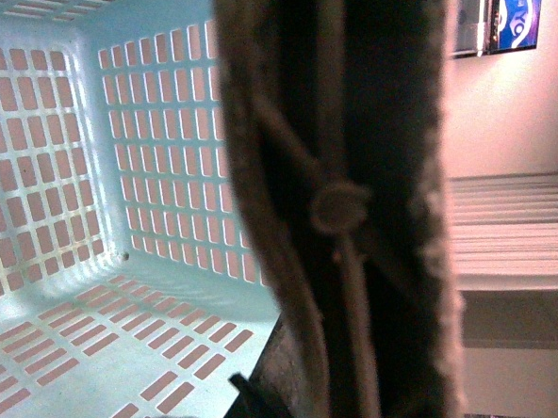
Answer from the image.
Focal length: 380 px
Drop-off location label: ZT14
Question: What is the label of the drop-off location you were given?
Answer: The drop-off location label is ZT14.

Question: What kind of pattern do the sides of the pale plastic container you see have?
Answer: a grid of rectangular holes

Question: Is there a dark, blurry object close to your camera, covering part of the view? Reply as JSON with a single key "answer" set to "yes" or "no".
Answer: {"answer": "yes"}

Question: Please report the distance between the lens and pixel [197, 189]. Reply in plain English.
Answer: In this image, the depth of pixel [197, 189] is roughly 29.3 cm.

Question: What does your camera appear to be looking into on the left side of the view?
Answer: It is looking into a pale, light-blue plastic container with holes in its sides.

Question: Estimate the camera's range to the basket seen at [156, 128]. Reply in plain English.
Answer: The scene depth at the basket seen at [156, 128] is 29.2 cm.

